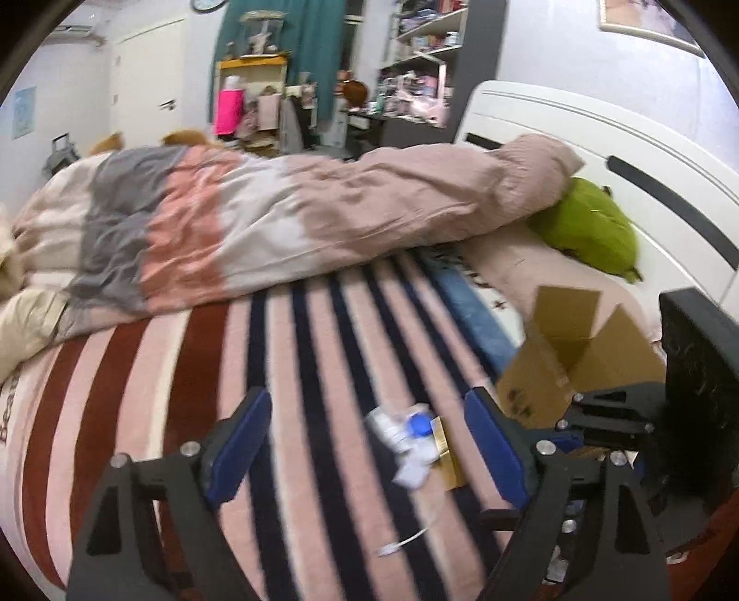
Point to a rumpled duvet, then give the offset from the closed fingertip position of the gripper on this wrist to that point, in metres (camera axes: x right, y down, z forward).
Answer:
[277,213], offset (-0.158, -0.209, 0.327)

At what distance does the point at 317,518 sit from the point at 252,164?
2.121 feet

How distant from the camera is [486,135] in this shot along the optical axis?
41.68 inches

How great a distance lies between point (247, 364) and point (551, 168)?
728mm

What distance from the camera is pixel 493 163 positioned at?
1.481 feet

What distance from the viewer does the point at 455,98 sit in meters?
1.111

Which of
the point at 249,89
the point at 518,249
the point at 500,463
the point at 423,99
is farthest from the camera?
the point at 249,89

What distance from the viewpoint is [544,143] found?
1.594 ft

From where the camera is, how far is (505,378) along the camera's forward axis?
1.140 ft

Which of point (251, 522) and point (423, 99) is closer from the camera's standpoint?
point (251, 522)

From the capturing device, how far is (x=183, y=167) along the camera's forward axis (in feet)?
1.481

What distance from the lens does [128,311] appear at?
35.6 cm

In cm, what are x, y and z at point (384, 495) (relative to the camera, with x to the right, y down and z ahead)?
(1.7, 19.1, 25.2)

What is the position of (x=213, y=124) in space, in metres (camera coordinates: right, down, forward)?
(-1.480, -1.800, 1.954)

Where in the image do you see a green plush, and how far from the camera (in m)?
(591, 227), 0.510 m

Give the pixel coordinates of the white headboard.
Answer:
(601, 139)

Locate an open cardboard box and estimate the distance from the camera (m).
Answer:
(578, 352), 0.337 m

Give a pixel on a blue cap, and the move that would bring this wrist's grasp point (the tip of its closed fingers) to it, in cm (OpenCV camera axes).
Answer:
[418,424], offset (5.7, 9.2, 17.1)

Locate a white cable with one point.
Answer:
(402, 543)

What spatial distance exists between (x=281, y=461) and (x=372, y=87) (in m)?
3.048

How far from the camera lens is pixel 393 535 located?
218 mm

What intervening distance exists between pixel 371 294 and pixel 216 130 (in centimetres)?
237.1

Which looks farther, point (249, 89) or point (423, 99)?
point (249, 89)
